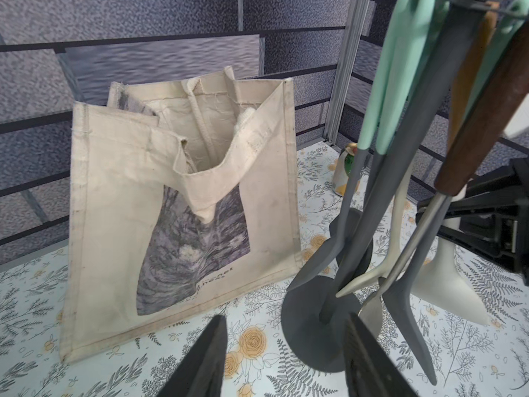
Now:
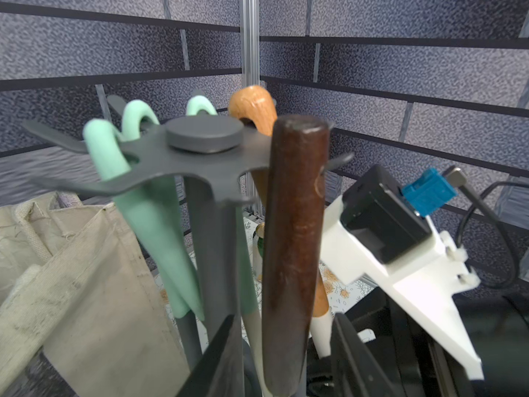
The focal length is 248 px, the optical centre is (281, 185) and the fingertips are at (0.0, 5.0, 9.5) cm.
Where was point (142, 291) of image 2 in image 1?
[286, 157]
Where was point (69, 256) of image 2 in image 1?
[267, 109]
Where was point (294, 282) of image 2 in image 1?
[511, 101]
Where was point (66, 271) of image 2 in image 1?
[265, 119]
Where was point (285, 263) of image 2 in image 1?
[512, 84]
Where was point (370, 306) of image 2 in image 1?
[498, 174]
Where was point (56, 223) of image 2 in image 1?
[236, 91]
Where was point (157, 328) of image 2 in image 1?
[286, 190]
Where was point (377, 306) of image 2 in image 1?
[506, 173]
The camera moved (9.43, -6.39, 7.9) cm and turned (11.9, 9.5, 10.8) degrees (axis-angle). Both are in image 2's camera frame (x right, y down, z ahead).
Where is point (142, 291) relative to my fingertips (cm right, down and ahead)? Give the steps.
Match in image 1: (286, 157)
Lens distortion: small
Without the rotation = (286, 157) rotated by (-11.9, -9.5, -10.8) degrees = (244, 212)
Shift in x = 244 - 142 = 102 px
Pixels from centre = 244 - 281 = -37 px
Depth = (focal length * move right - pixels from centre * move ahead) / shift = (248 * 9.43 - (-37) * 7.9) / 102 = (2338.64 - (-292.3)) / 102 = 2630.94 / 102 = 25.8 cm
Right of the camera ≈ -14.4 cm
Down from the camera ≈ 10.4 cm
Offset = (right, down, depth) - fingertips = (-14.4, 10.4, 25.8) - (0.0, 5.0, 9.5) = (-14.4, 5.4, 16.3) cm
Is that point where the fingertips would close? no
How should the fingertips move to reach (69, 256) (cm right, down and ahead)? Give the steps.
Match in image 1: (267, 109)
Lens distortion: small
Without the rotation = (267, 109) rotated by (-11.9, -9.5, -10.8) degrees = (217, 169)
Shift in x = 217 - 69 = 148 px
Pixels from centre = 217 - 281 = -64 px
Depth = (focal length * move right - pixels from centre * move ahead) / shift = (248 * 9.43 - (-64) * 7.9) / 148 = (2338.64 - (-505.6)) / 148 = 2844.24 / 148 = 19.2 cm
Right of the camera ≈ -16.5 cm
Down from the camera ≈ 5.3 cm
Offset = (right, down, depth) - fingertips = (-16.5, 5.3, 19.2) - (0.0, 5.0, 9.5) = (-16.5, 0.3, 9.7) cm
Is that point where the fingertips would close? no
